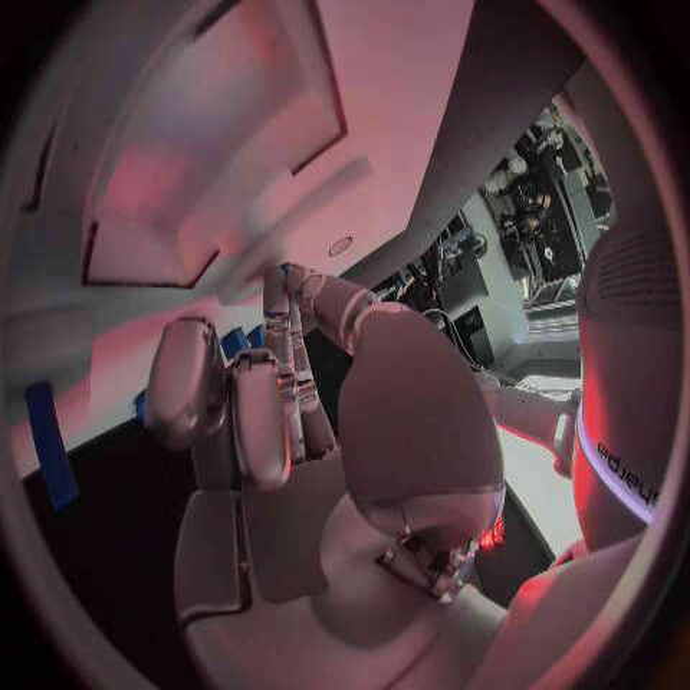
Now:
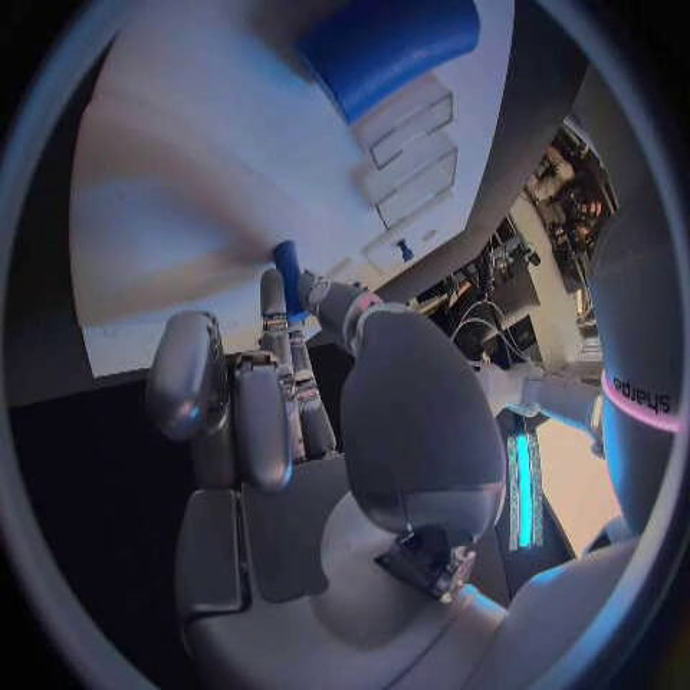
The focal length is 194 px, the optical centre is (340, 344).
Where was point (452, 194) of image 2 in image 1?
[374, 174]
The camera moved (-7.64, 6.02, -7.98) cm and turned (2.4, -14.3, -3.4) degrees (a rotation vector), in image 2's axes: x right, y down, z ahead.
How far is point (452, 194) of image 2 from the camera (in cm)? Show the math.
Same point in image 1: (374, 174)
Lens distortion: too large to triangulate
Estimated depth ≈ 16.9 cm
